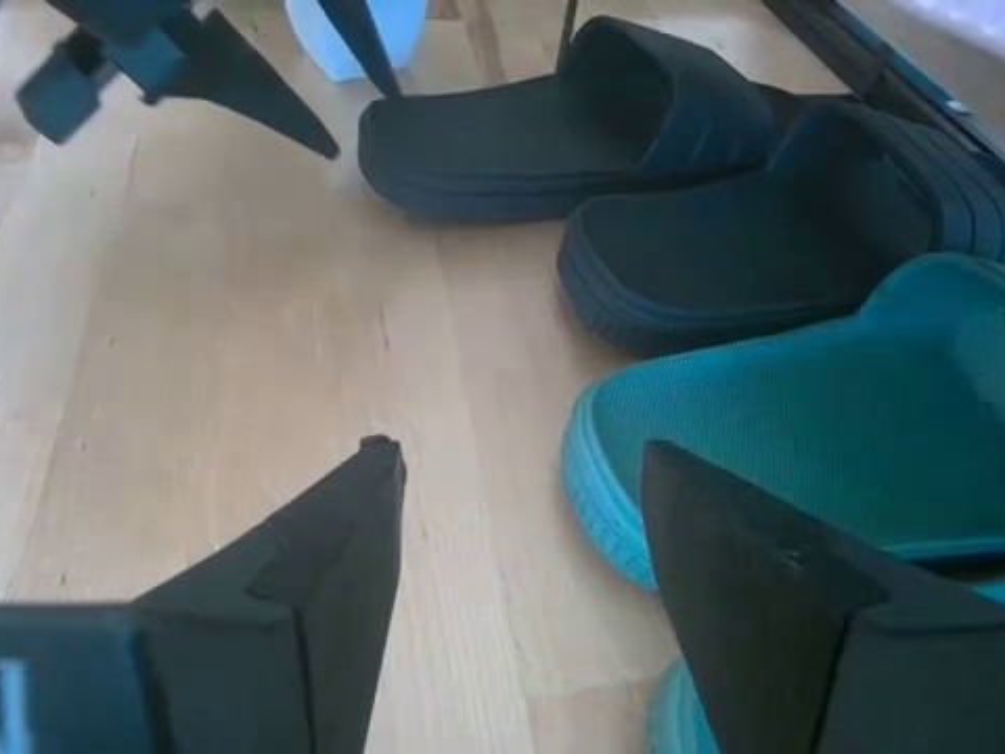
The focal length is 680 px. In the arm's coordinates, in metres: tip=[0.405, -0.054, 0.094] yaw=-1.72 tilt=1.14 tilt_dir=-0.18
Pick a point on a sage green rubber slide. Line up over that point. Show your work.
Sage green rubber slide: at (836, 419)
Spot straight below the gripper: (470, 702)
Gap right in the picture ≈ 0.122 m
Gap up in the picture ≈ 0.083 m
Picture right, in the arm's axes = (cos(yaw), sin(yaw)) = (cos(-1.72), sin(-1.72)) = (-0.149, -0.989)
Picture up, in the arm's axes = (-sin(yaw), cos(yaw)) = (0.989, -0.149)
Move = gap right × picture right + gap up × picture up = 0.122 × (-0.149, -0.989) + 0.083 × (0.989, -0.149) = (0.064, -0.133) m
New position = tip + move = (0.405, -0.054) + (0.064, -0.133) = (0.469, -0.187) m
Length of the move = √(0.064² + (-0.133)²) = 0.148 m
Already lined up (within 0.02 m)? 0.148 ≥ 0.02, so no
